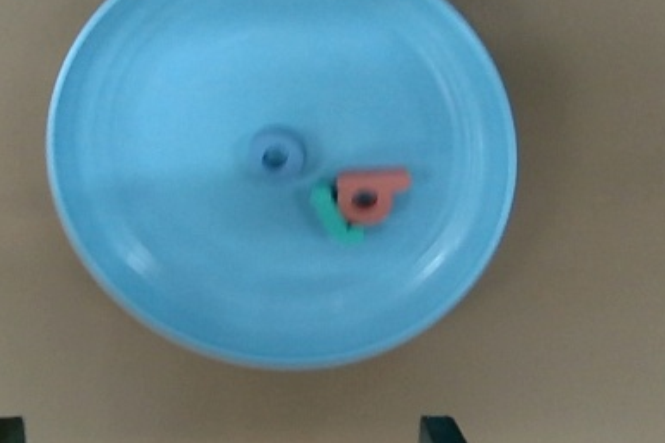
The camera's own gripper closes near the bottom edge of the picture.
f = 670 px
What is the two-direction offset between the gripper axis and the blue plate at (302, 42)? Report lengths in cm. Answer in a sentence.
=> Go 2.4 cm to the right and 10.8 cm up.
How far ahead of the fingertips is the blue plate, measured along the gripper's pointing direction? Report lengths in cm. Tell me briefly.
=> 11.9 cm forward.
